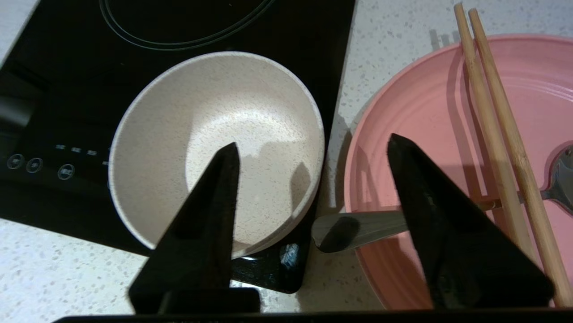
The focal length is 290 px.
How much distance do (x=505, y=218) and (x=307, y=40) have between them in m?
0.184

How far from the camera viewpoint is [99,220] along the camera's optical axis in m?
0.212

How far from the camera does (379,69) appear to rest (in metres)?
0.222

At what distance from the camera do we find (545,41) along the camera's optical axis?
0.588 feet

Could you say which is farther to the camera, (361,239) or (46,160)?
(46,160)

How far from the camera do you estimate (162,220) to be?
0.175 metres

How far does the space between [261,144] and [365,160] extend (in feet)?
0.236

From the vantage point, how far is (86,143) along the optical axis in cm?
24.2

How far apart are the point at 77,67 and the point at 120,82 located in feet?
0.182

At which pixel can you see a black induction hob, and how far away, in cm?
(67, 89), 26.8 cm

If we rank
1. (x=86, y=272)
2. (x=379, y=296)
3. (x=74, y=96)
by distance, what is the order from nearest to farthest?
(x=379, y=296) < (x=86, y=272) < (x=74, y=96)

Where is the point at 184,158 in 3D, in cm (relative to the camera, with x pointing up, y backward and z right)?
(0.5, -21.1, -7.3)

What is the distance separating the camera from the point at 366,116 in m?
0.181

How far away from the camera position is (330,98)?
0.715 feet

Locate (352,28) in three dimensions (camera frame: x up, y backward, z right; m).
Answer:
(0.112, -0.237, 0.055)

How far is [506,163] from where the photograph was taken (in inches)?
6.18

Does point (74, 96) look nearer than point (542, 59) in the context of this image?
No

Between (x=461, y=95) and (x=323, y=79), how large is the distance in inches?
3.79
